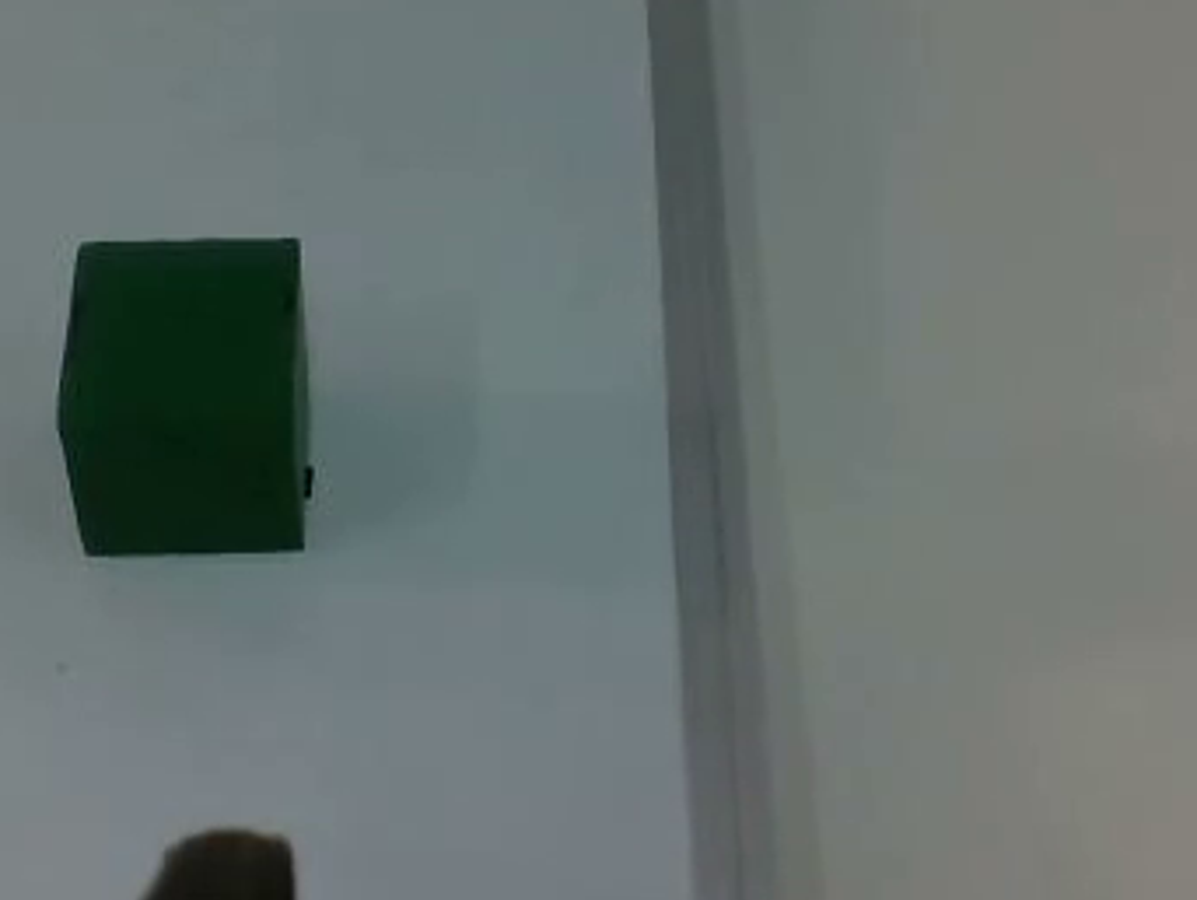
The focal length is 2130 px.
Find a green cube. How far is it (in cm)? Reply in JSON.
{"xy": [183, 414], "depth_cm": 43.8}
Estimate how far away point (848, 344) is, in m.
0.511
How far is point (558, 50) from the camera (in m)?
0.582
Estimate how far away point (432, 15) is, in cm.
59.3
